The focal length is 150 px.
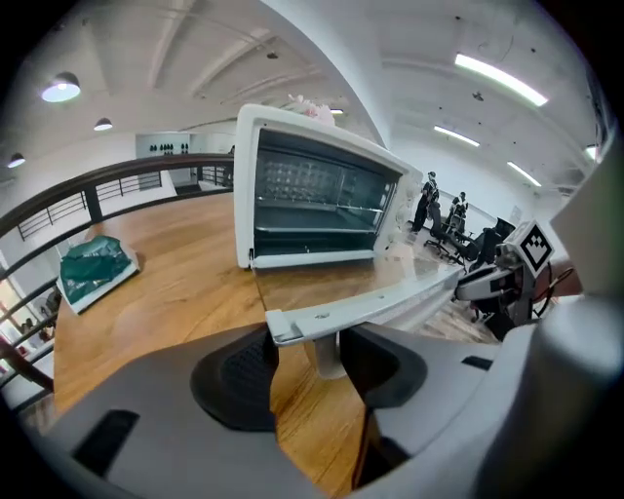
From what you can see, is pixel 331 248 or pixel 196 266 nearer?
pixel 196 266

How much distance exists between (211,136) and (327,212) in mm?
5904

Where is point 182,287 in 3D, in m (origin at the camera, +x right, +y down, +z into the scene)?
(-0.226, 0.068, 0.210)

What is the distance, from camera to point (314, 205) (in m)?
0.480

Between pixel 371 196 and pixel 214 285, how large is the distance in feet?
1.421

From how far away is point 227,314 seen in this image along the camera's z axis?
0.644 feet

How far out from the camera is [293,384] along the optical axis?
13.8 centimetres

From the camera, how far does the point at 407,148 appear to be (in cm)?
343.1

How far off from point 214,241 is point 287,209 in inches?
8.89

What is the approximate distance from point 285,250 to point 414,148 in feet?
17.428

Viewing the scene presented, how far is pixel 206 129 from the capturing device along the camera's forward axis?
3377 millimetres

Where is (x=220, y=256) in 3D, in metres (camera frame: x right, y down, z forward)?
(-0.202, 0.015, 0.304)

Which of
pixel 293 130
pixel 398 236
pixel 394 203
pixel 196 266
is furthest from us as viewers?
pixel 398 236

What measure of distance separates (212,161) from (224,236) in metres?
0.674

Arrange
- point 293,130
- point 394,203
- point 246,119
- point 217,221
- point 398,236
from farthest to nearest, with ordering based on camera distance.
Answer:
point 217,221 → point 398,236 → point 394,203 → point 293,130 → point 246,119

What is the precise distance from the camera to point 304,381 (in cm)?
14.3

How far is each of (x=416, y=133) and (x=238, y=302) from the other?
5582 millimetres

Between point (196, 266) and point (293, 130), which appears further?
point (196, 266)

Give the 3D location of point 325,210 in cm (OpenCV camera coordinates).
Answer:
(5.2, -13.7, 49.0)

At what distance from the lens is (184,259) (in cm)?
26.8

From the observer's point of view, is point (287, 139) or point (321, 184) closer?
point (287, 139)

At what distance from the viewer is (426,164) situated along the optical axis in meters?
3.334

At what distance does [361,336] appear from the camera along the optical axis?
6.7 centimetres
